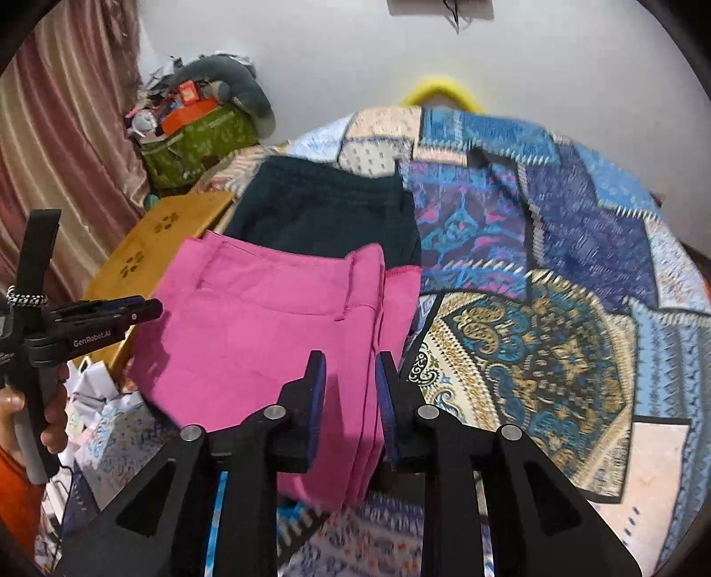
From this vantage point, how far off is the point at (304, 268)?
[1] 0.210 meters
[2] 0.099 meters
1
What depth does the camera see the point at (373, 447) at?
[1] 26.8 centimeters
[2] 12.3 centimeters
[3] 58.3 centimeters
2
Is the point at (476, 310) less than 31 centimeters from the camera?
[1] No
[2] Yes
2
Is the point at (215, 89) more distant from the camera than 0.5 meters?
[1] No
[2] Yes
2
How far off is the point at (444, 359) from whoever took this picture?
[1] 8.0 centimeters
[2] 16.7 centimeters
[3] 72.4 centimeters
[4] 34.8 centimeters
2
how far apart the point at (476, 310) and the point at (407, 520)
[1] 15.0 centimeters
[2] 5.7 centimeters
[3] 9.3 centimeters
1
